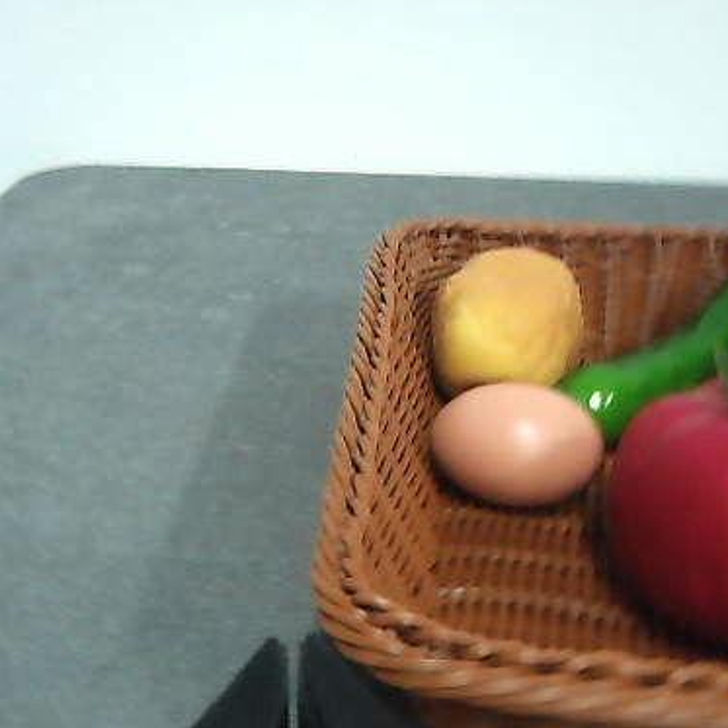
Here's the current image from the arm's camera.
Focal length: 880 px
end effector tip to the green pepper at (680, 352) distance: 297 mm.
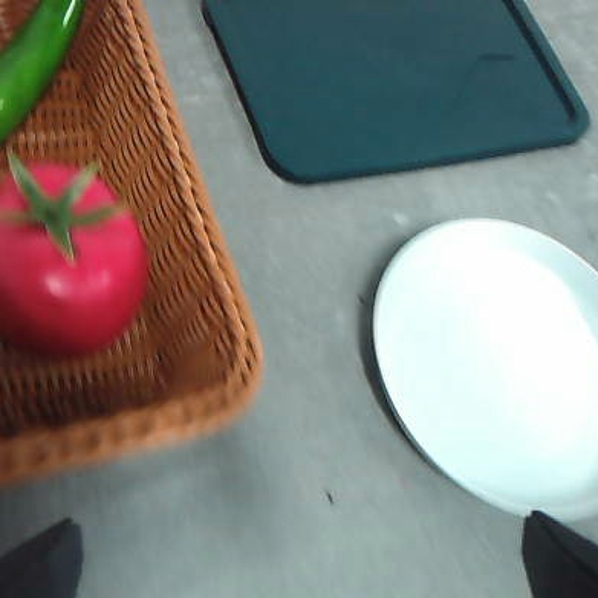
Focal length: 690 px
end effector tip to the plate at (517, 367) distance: 330 mm.
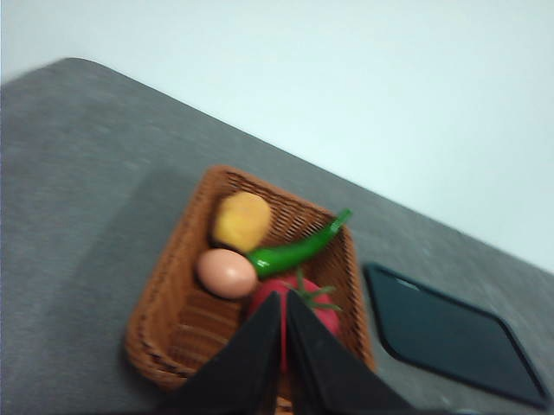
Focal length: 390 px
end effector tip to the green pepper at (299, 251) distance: 326 mm.
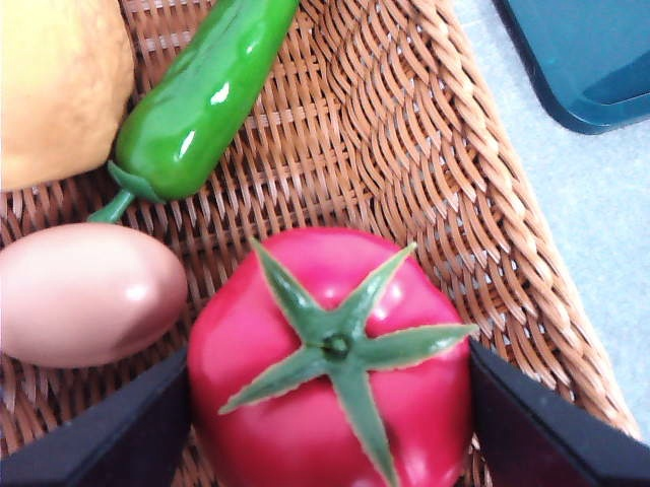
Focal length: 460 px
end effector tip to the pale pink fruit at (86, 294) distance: 73 mm.
